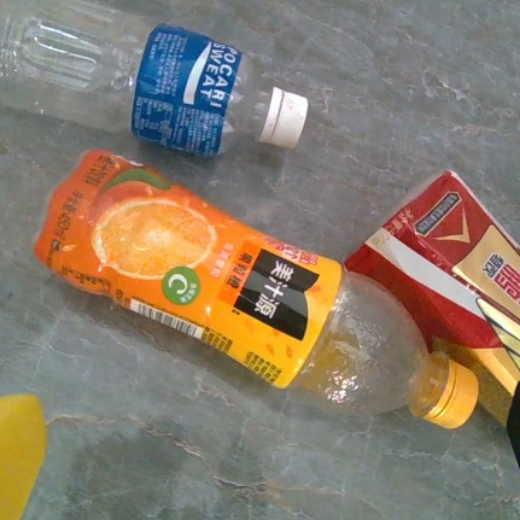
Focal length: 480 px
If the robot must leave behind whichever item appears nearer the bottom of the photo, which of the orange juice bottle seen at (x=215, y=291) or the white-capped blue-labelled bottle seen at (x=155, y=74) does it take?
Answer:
the white-capped blue-labelled bottle
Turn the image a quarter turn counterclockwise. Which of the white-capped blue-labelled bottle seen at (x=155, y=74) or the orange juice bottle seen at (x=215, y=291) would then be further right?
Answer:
the orange juice bottle
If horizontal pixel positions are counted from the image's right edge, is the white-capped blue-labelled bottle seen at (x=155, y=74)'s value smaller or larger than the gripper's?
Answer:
larger
